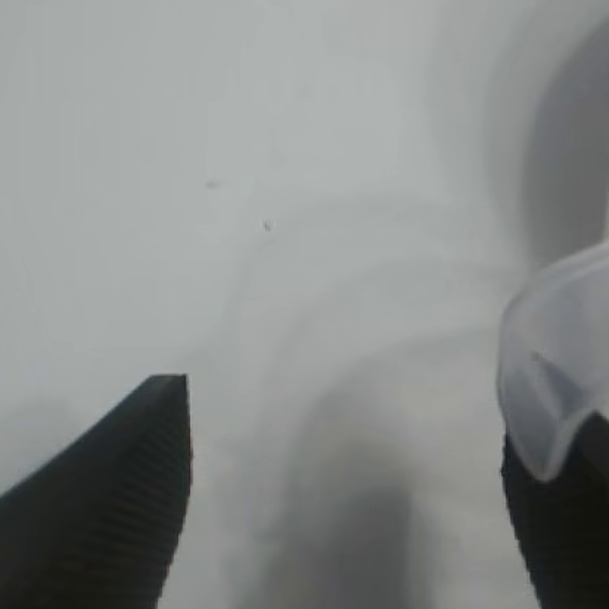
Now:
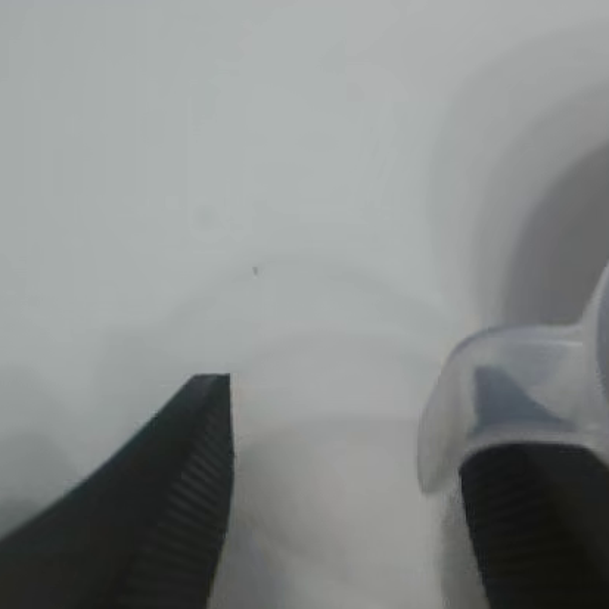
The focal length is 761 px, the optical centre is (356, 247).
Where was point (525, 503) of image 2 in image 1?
on the gripper
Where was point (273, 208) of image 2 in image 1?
[266, 154]
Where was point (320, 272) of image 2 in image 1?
[324, 204]
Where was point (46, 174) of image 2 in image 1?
[44, 173]
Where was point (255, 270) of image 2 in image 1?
[259, 217]
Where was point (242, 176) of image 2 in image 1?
[231, 130]
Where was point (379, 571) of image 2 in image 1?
[430, 478]
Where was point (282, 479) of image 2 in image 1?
[319, 411]
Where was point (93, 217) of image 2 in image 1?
[95, 203]
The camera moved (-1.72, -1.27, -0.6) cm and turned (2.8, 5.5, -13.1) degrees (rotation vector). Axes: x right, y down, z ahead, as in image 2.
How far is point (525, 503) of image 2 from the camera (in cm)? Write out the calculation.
Match in image 1: it moves with the camera, so can't triangulate
Estimated depth ≈ 9.0 cm
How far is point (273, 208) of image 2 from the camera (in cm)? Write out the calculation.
Match in image 1: (266, 154)
Lens distortion: small
With the camera's turn undone = (266, 154) rotated by (-2.8, -5.5, 13.1) degrees = (212, 164)
Parallax in x = 212 − 273 = -61 px
Pixels from centre = 212 − 356 = -144 px
Depth = (focal length × move right − pixels from centre × move ahead) ÷ parallax = (761 × (-1.72) − (-144) × (-0.6)) ÷ (-61) = (-1308.92 − 86.4) ÷ (-61) = -1395.32 ÷ (-61) = 22.9 cm
